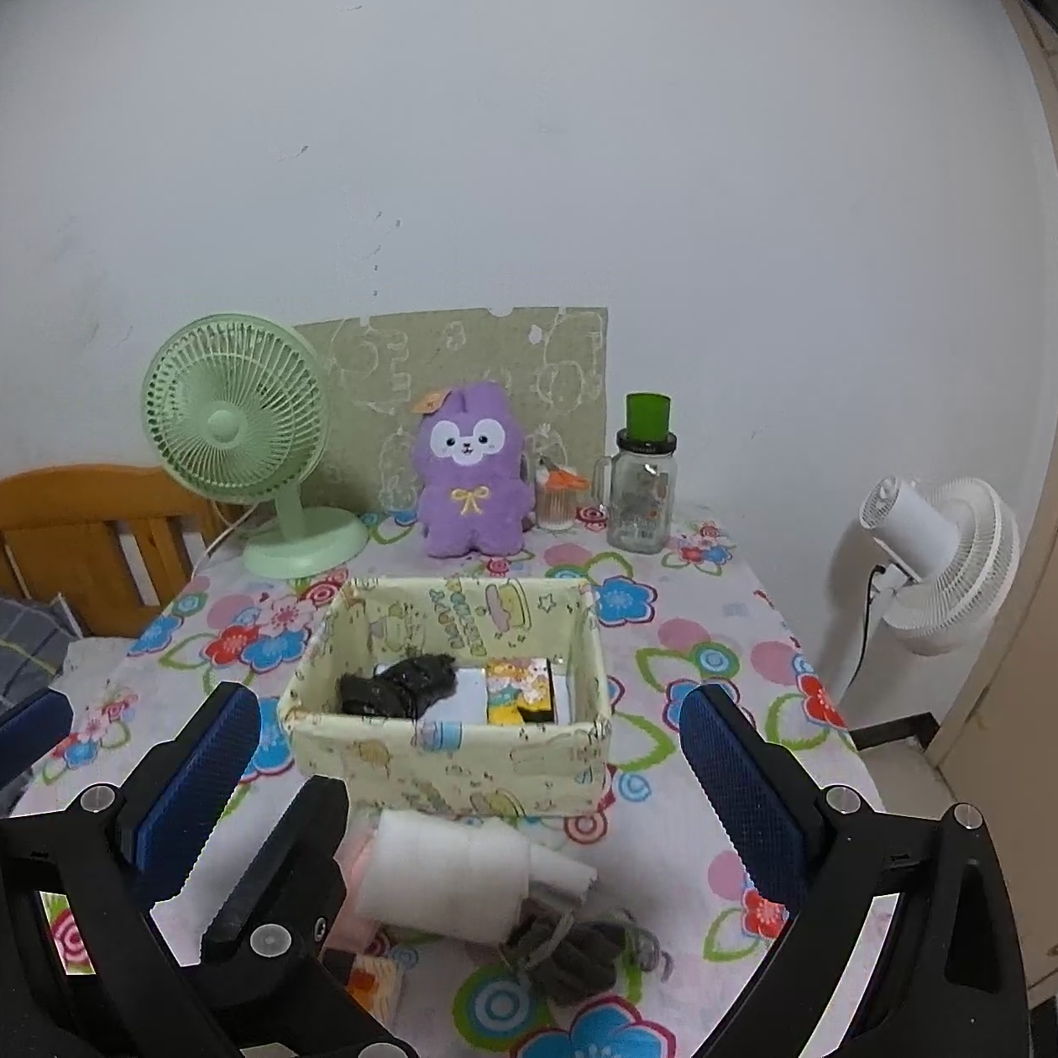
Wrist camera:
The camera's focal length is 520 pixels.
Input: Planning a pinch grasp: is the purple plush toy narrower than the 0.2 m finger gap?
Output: yes
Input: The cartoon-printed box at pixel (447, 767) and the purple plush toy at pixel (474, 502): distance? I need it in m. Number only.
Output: 0.366
